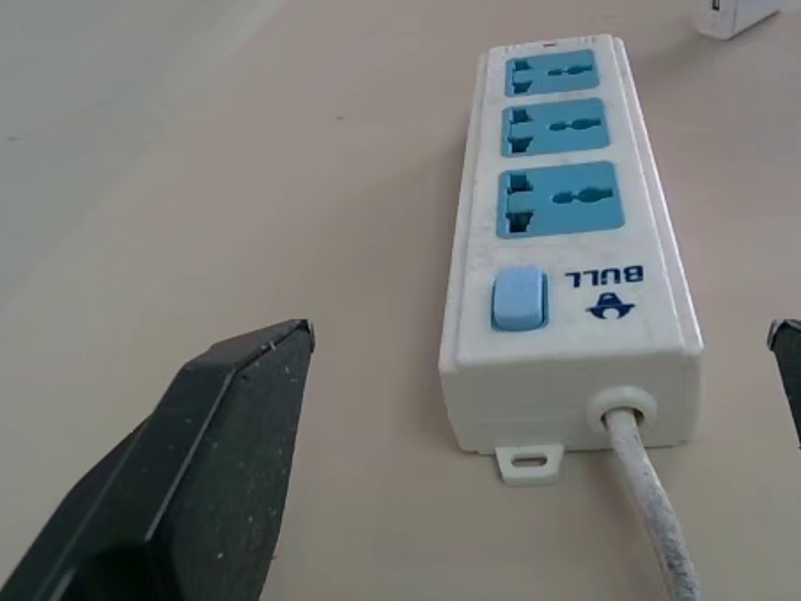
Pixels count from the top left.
The power strip is how far from the camera?
[A] 7.3 centimeters
[B] 14.0 centimeters
[C] 27.0 centimeters
[D] 52.2 centimeters
[B]
Planning a pinch grasp on the small blue switch: how wide is it?
1.1 centimeters
Determine whether the power strip is wider than 3 centimeters.
[A] No
[B] Yes
[B]
